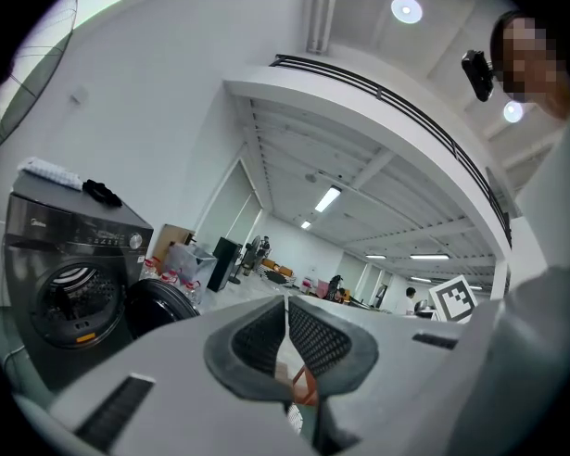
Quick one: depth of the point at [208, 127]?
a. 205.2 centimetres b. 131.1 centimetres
b
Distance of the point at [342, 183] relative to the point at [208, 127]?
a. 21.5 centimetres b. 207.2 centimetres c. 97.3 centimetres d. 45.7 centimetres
b
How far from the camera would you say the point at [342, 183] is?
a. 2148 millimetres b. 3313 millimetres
a
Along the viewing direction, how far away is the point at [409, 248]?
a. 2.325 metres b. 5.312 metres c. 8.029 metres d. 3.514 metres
d
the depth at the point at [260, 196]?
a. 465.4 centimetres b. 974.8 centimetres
a
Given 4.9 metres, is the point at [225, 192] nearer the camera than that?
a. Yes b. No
a
